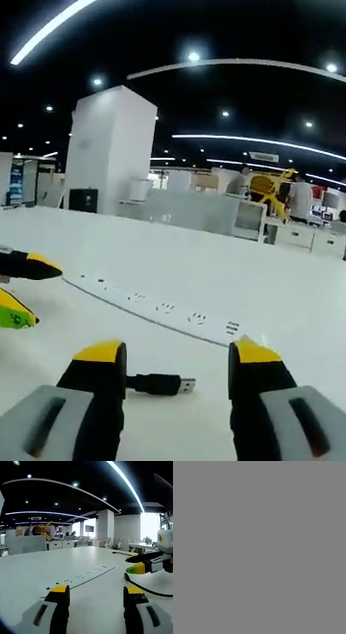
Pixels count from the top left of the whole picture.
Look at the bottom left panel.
Prompt: Is point (96, 523) out past 1000 cm from the camera?
Response: No.

Prompt: What is the direct line distance between point (123, 548) and point (96, 523) (centimetres)?
Response: About 283 cm.

Prompt: If I'm looking through this camera, how far away is point (123, 548) (centimetres)?
Response: About 451 cm.

Prompt: Determine the distance from point (92, 500) to point (71, 525). (in centimetres)
Response: About 347 cm.

Prompt: Point (110, 546) to point (71, 497), how far (centimetres)?
Response: About 323 cm.

Prompt: What distance separates point (71, 497) from the camera (centimetres)?
Response: About 299 cm.

Prompt: How far into the scene is point (110, 546), counting from the camera (centimetres)?
Response: About 406 cm.

